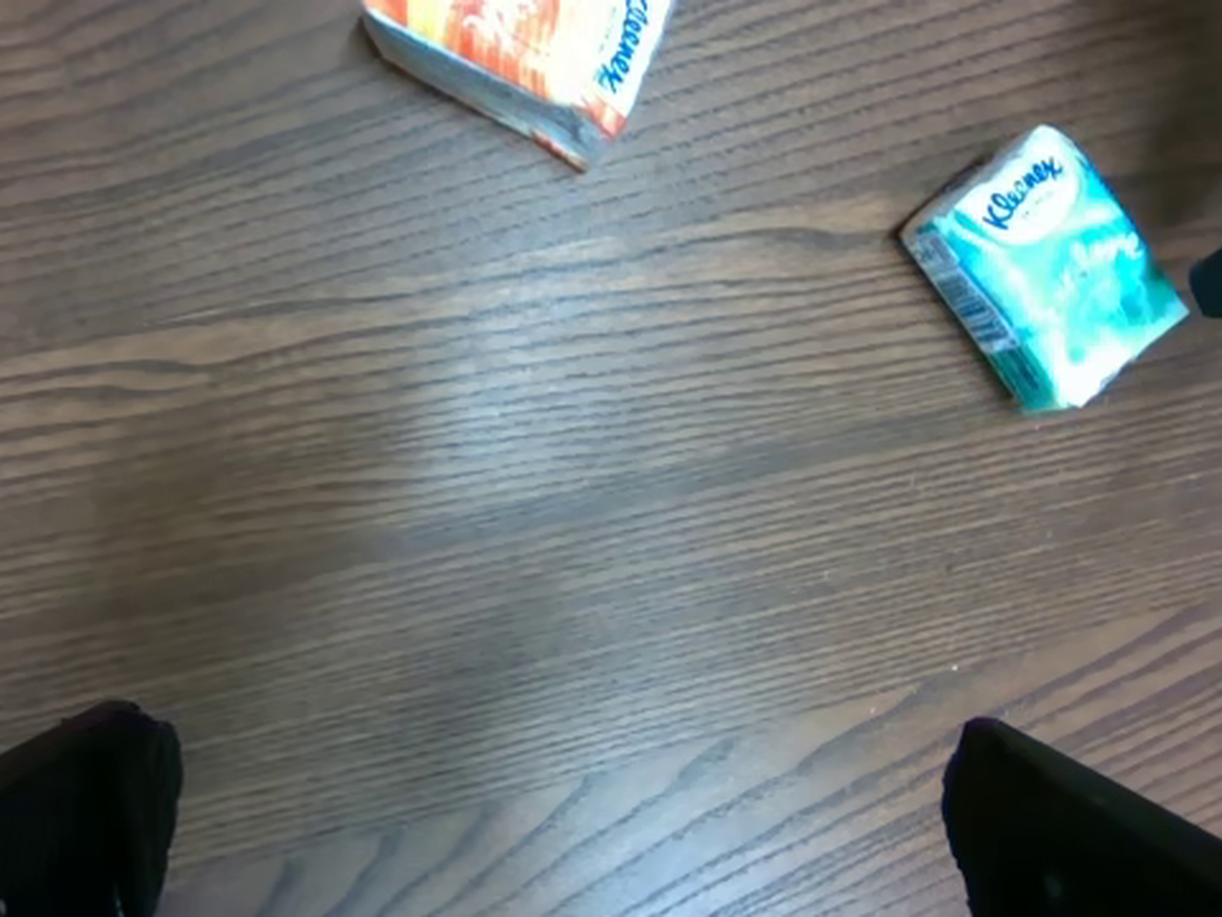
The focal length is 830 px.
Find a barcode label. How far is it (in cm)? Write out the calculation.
Pixel: (971, 304)
Endpoints: (921, 236), (1005, 351)
Apparent size = √((1005 − 921)² + (351 − 236)²) = 142 px
Physical size ≈ 4.5 cm
Depth = focal length × physical size / apparent size = 830 × 4.5 / 142 = 26.3 cm
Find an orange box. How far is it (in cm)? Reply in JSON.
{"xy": [540, 62], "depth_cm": 21.6}
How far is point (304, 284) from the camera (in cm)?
23.9
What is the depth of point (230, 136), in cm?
23.3
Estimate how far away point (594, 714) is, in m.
0.26
